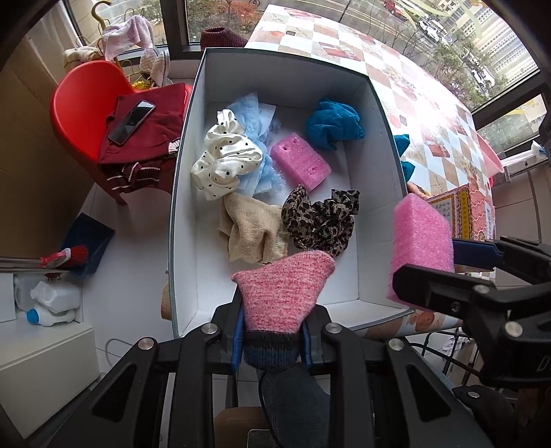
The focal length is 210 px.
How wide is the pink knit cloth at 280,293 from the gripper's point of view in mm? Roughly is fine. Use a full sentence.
From the image, the width of the pink knit cloth at 280,293 is estimated at 38 mm.
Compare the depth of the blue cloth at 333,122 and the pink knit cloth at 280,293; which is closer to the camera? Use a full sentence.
Between the blue cloth at 333,122 and the pink knit cloth at 280,293, the lens is nearest to the pink knit cloth.
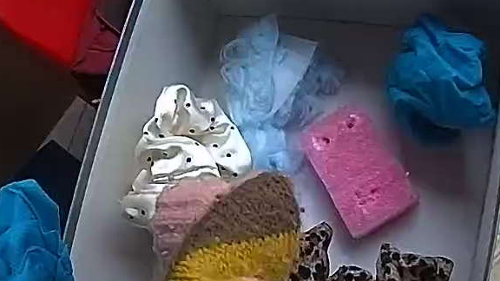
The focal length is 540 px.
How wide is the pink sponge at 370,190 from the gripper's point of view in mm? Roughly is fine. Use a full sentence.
From the image, the width of the pink sponge at 370,190 is estimated at 41 mm.
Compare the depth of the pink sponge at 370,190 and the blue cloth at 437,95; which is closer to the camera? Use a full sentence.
Between the pink sponge at 370,190 and the blue cloth at 437,95, the lens is nearest to the blue cloth.
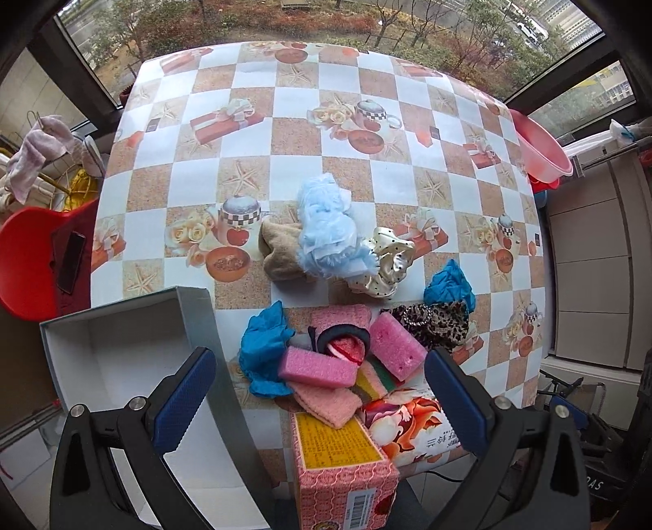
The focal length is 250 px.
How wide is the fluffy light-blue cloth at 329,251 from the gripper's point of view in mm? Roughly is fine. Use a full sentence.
From the image, the width of the fluffy light-blue cloth at 329,251 is estimated at 54 mm.
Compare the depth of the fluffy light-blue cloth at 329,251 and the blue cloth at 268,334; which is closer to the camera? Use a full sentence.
Between the fluffy light-blue cloth at 329,251 and the blue cloth at 268,334, the lens is nearest to the fluffy light-blue cloth.
